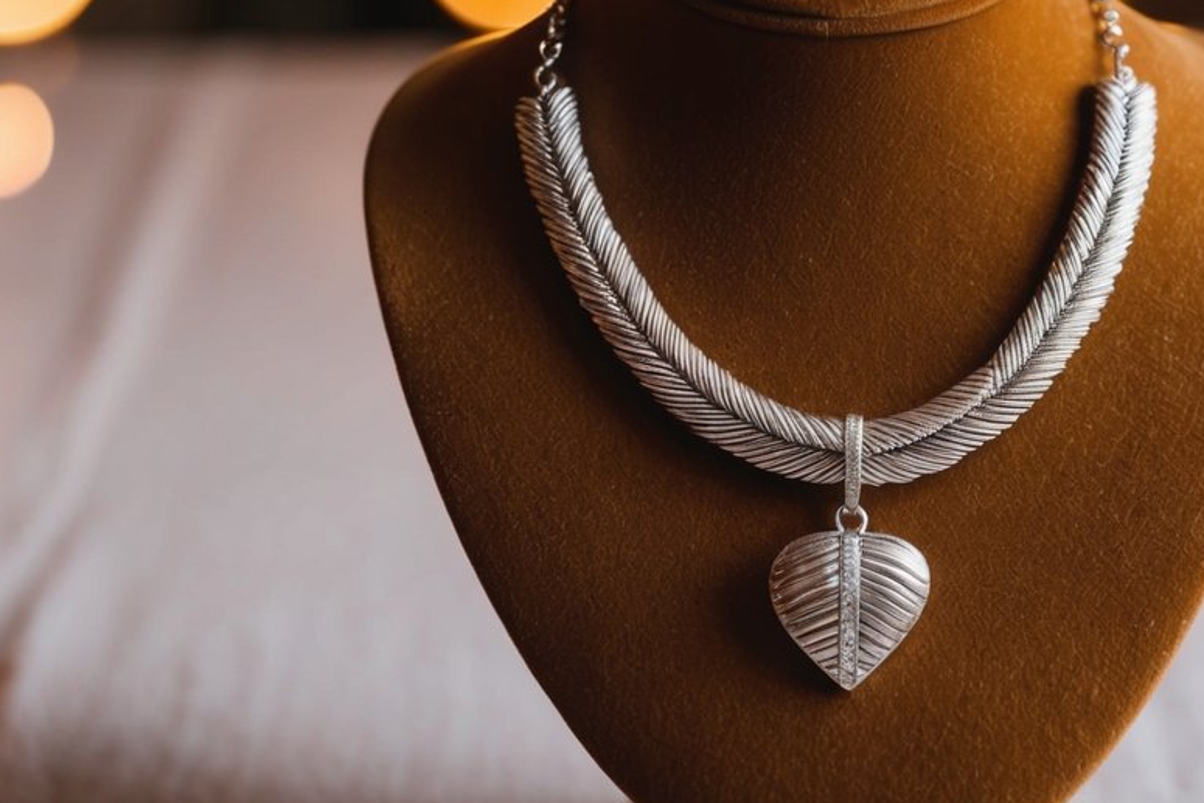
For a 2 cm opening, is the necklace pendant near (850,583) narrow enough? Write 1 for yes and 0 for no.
0
